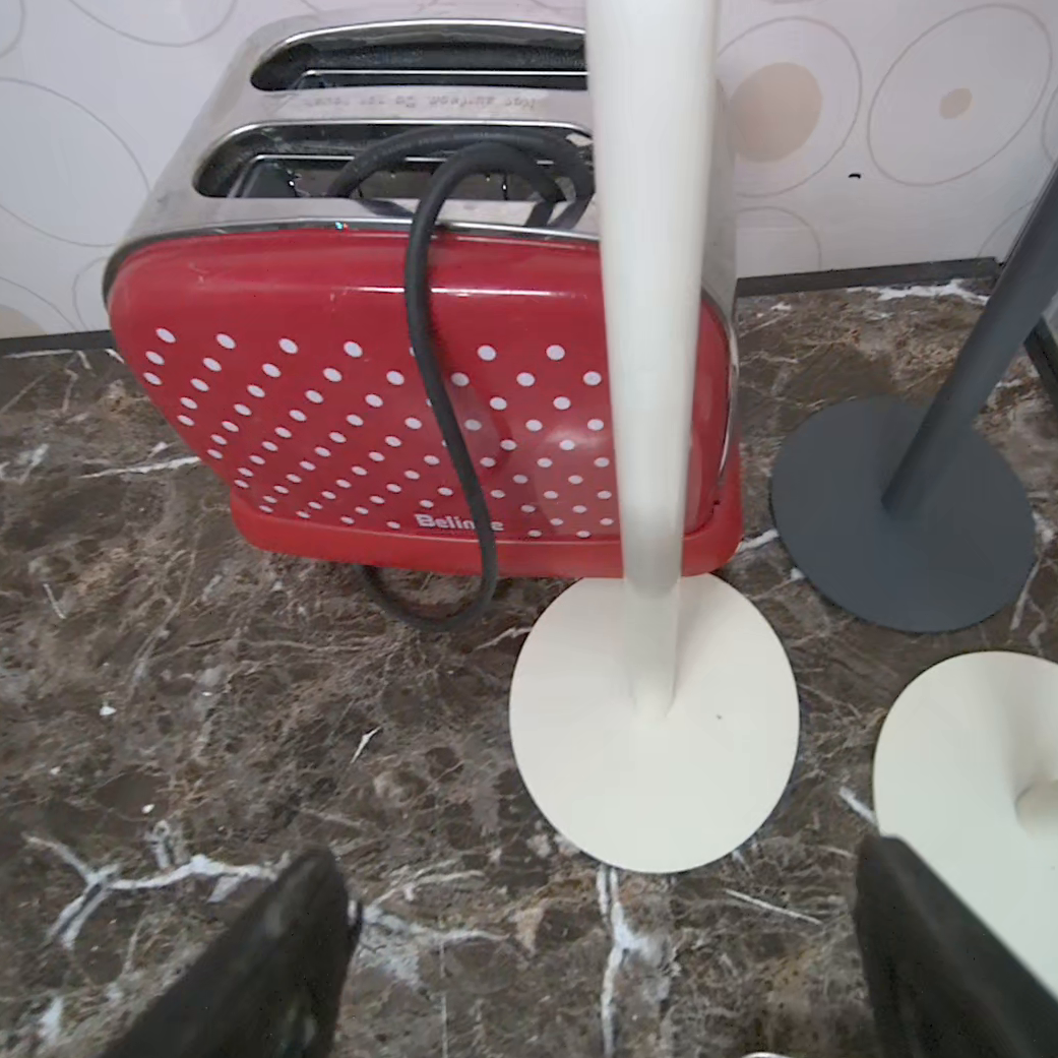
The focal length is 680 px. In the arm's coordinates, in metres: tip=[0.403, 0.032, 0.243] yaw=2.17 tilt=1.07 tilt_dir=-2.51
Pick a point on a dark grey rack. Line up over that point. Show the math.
Dark grey rack: at (894, 538)
Where the gripper would land: (632, 954)
Offset right in the picture ≈ 0.144 m
Offset up in the picture ≈ 0.178 m
Picture right, in the arm's axes = (cos(yaw), sin(yaw)) = (cos(2.17), sin(2.17)) = (-0.564, 0.826)
Picture up, in the arm's axes = (-sin(yaw), cos(yaw)) = (-0.826, -0.564)
Move = offset right × picture right + offset up × picture up = 0.144 × (-0.564, 0.826) + 0.178 × (-0.826, -0.564) = (-0.228, 0.019) m
Target = tip + move = (0.403, 0.032) + (-0.228, 0.019) = (0.175, 0.051) m
Length of the move = √((-0.228)² + 0.019²) = 0.229 m
Lined up to begin with (within 0.02 m)? 0.229 ≥ 0.02, so no
